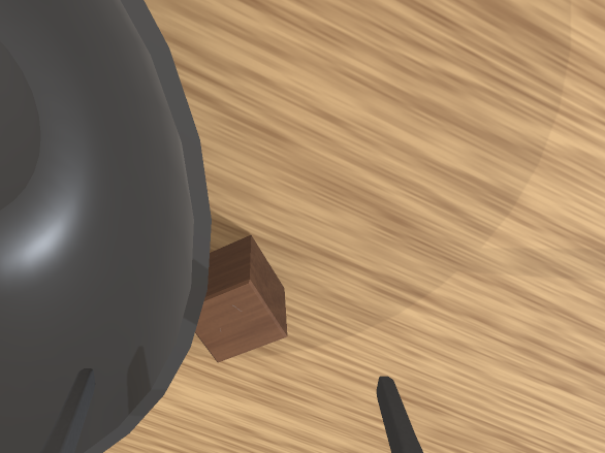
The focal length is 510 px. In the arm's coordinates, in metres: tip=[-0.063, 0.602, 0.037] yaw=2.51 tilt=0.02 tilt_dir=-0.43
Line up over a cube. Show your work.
Cube: pixel (241, 301)
Where the gripper would land: (240, 299)
Error right in the picture ≈ 0.001 m
Error up in the picture ≈ -0.001 m
Picture right, in the arm's axes = (cos(yaw), sin(yaw)) = (cos(2.51), sin(2.51)) = (-0.807, 0.590)
Picture up, in the arm's axes = (-sin(yaw), cos(yaw)) = (-0.590, -0.807)
Move = error right · picture right + error up · picture up = 0.001 · (-0.807, 0.590) + (-0.001) · (-0.590, -0.807) = (0.000, 0.001) m
New position = tip + move = (-0.063, 0.602) + (0.000, 0.001) = (-0.063, 0.603) m
Distance to move = √(0.000² + 0.001²) = 0.001 m
Already lined up (within 0.02 m)? 0.001 < 0.02, so yes
